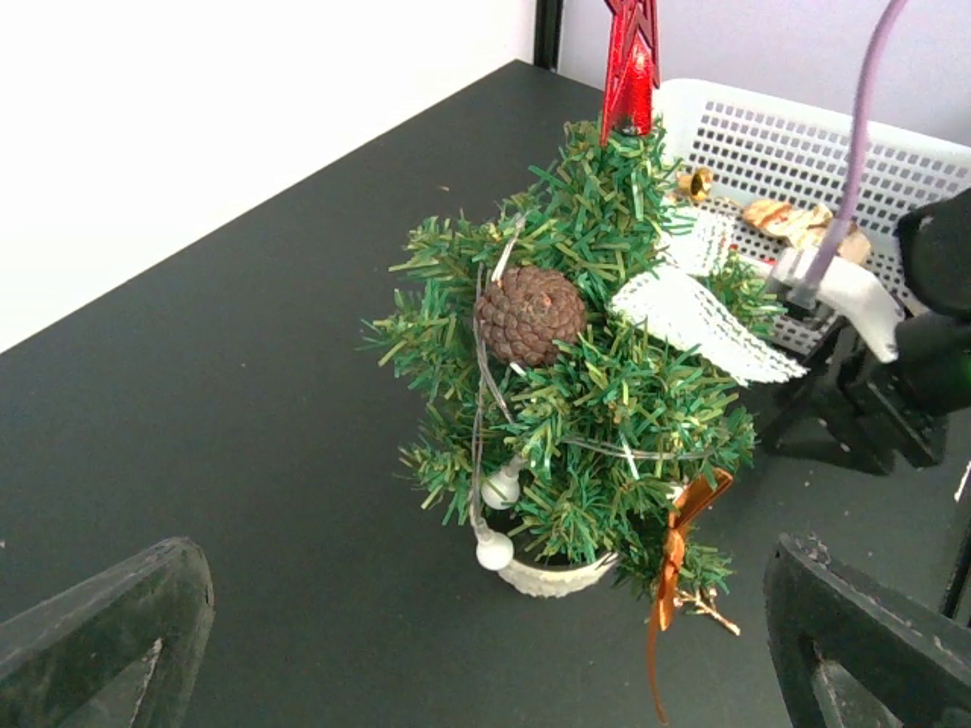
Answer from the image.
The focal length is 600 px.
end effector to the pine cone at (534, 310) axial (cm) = 12.2
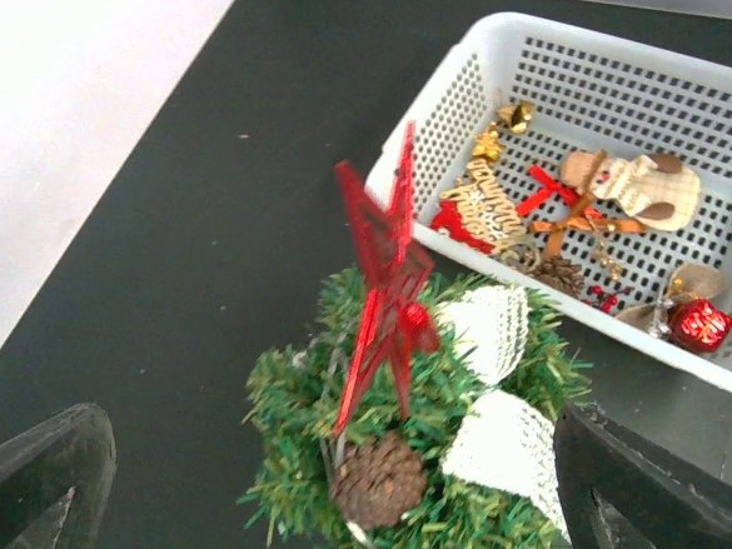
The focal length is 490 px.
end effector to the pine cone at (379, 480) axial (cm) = 6.8
